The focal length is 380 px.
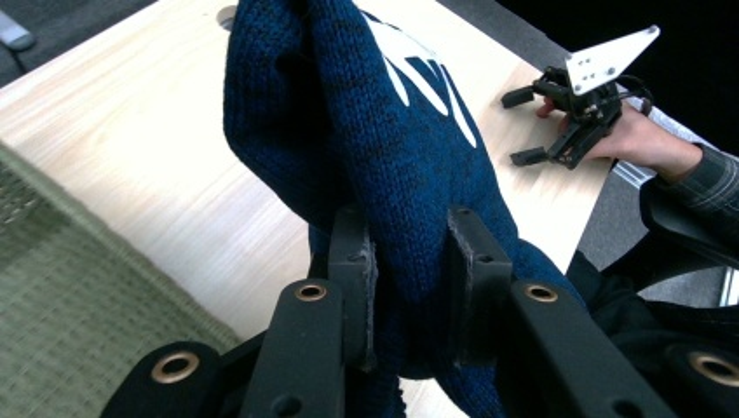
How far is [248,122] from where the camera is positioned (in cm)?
9.4

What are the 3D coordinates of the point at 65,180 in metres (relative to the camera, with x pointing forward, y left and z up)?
(0.367, 0.298, 0.028)

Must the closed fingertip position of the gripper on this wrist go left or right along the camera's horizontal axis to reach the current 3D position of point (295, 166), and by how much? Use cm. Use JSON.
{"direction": "left", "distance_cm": 2.9}

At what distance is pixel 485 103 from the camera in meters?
0.523

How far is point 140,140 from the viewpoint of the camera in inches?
15.63

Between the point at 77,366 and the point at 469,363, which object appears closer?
the point at 469,363

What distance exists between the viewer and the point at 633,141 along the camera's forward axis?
44.3cm

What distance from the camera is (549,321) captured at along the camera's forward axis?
63 mm

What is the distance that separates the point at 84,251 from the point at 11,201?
0.069 meters

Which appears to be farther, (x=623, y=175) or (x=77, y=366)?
(x=623, y=175)

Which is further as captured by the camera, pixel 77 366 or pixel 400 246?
pixel 77 366

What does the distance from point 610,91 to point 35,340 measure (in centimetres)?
58.6

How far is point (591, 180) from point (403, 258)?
0.507 meters

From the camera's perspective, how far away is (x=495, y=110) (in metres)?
0.521

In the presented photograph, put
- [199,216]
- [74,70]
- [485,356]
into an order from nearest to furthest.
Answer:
[485,356], [199,216], [74,70]

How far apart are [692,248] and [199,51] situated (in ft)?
2.234

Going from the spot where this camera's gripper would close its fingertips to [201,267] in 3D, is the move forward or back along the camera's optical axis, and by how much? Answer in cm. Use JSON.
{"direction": "forward", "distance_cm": 24.5}

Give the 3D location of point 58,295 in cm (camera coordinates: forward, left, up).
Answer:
(32.0, 26.6, -7.3)

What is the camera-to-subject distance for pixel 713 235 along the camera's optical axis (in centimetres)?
48.0

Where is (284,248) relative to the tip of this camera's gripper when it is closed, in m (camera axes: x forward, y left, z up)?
(0.268, 0.095, -0.032)

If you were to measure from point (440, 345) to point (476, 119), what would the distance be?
1.514 feet

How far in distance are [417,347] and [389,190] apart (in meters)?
0.042

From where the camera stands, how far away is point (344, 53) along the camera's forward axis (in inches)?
3.23

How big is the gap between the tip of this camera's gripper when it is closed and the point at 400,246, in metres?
0.026

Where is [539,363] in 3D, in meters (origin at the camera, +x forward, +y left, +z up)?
(0.057, -0.026, -0.023)

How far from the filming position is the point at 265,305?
0.357m

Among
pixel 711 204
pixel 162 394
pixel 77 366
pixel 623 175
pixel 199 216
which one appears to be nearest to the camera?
pixel 162 394
